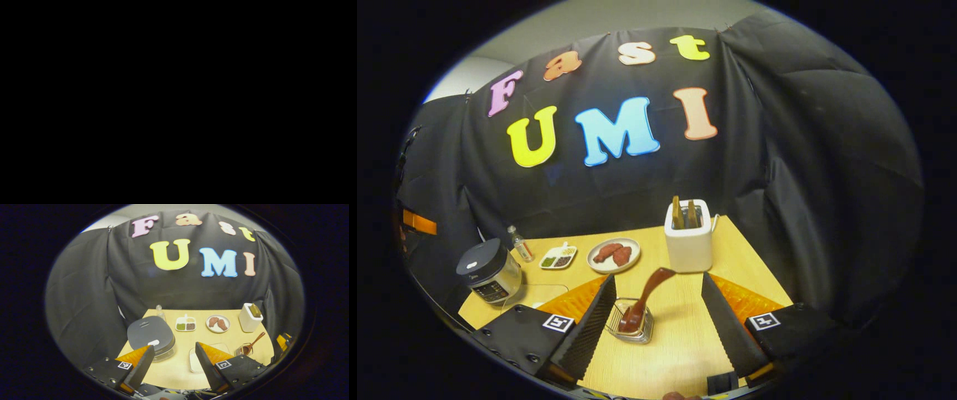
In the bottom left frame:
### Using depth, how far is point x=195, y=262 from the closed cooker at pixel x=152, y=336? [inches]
28.6 in.

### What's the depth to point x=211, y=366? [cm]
6.5 cm.

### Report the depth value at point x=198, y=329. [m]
0.645 m.

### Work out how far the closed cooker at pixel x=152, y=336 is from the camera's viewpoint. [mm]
404 mm.

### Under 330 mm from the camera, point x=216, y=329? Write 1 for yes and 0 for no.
0

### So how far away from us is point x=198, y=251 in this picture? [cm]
60.3 cm.

